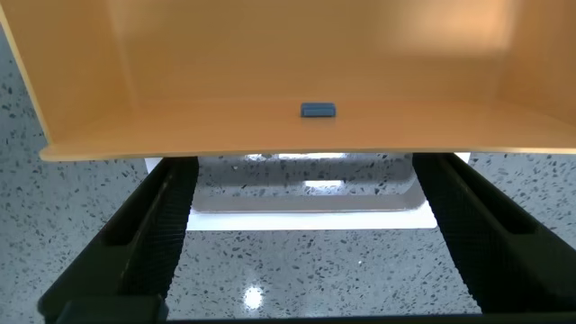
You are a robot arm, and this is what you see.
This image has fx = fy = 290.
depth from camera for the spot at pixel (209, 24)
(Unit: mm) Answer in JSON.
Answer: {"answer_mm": 136}
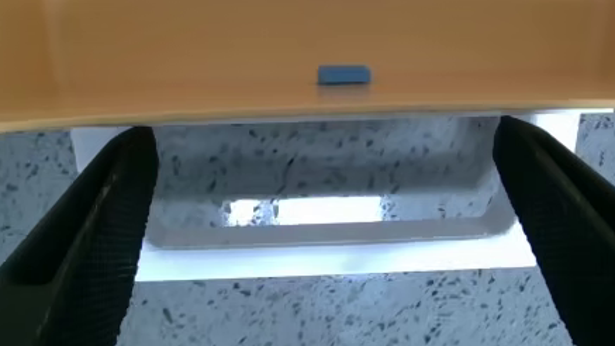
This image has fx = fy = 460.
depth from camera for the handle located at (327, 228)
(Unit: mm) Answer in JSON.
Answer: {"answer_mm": 179}
